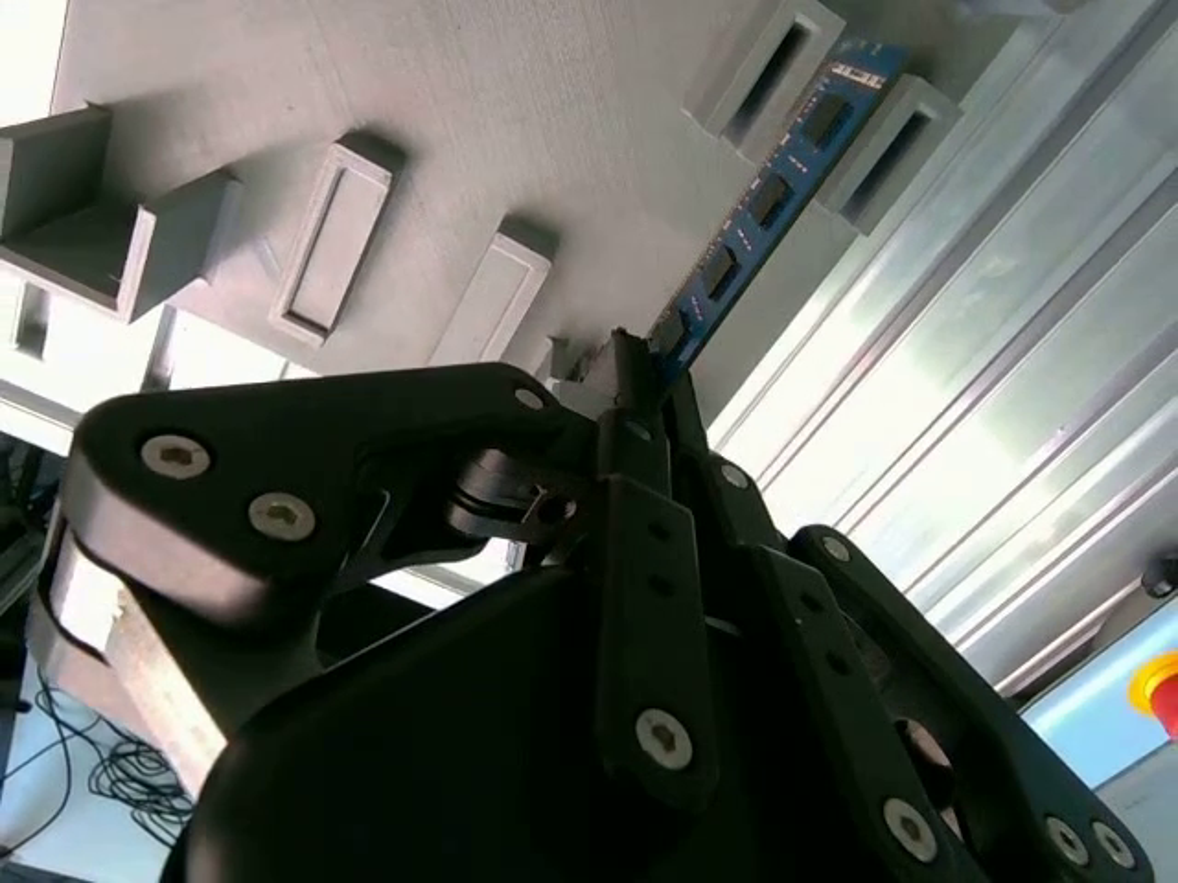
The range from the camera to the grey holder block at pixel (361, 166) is 18.7 cm.
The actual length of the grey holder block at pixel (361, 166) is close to 6.0 cm.
